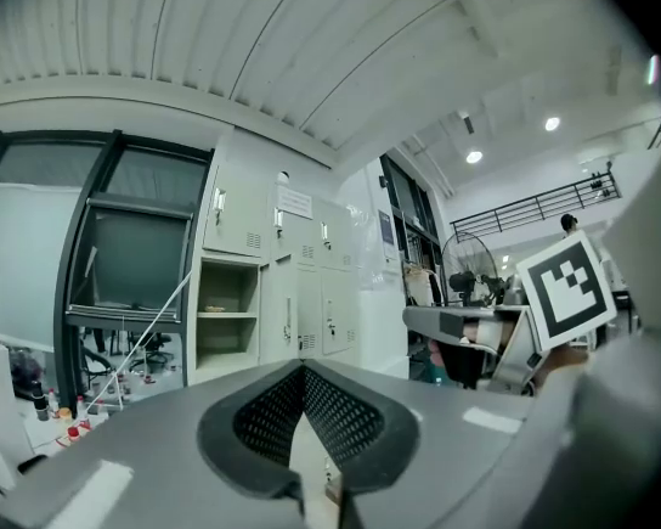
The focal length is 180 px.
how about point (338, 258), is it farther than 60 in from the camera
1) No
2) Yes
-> 1)
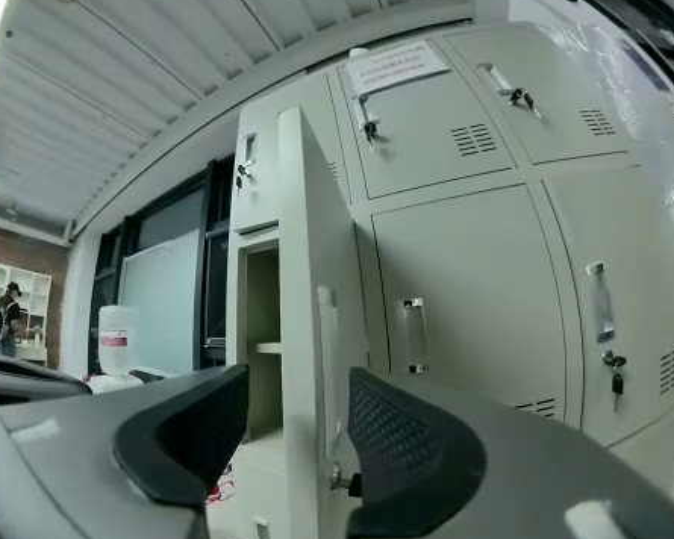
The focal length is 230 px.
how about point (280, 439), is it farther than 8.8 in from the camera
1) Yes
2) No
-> 1)
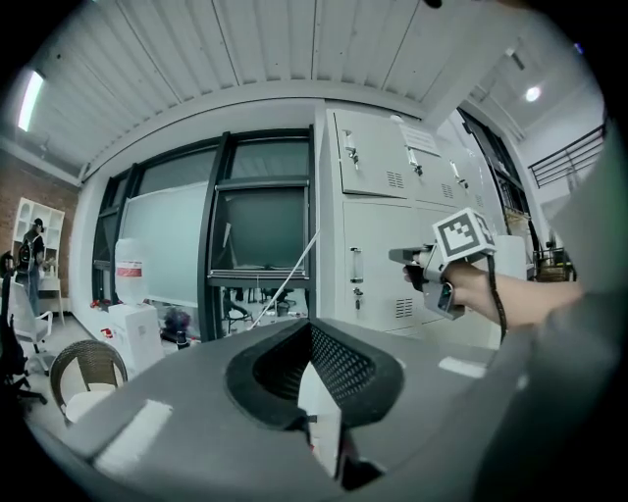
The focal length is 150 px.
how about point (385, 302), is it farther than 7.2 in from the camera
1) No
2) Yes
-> 2)
